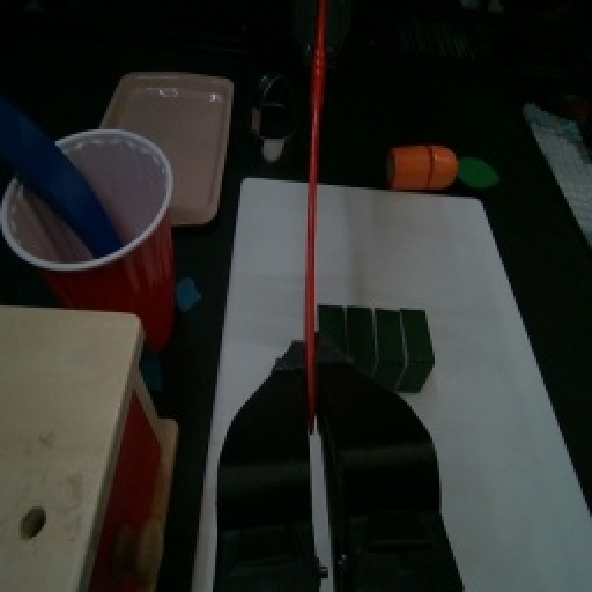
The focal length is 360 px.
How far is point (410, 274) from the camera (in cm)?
32.6
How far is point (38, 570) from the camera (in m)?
0.124
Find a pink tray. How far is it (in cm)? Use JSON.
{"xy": [174, 114], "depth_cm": 41.2}
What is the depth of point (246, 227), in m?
0.337
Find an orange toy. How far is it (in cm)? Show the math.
Location: (419, 165)
Opposite edges: (387, 167), (456, 167)
Apparent size = 456 - 387 = 69 px
Real size ≈ 7.2 cm
Depth = focal length * real size / apparent size = 360 * 7.2 / 69 = 37.6 cm
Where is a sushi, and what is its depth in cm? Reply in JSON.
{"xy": [371, 341], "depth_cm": 24.5}
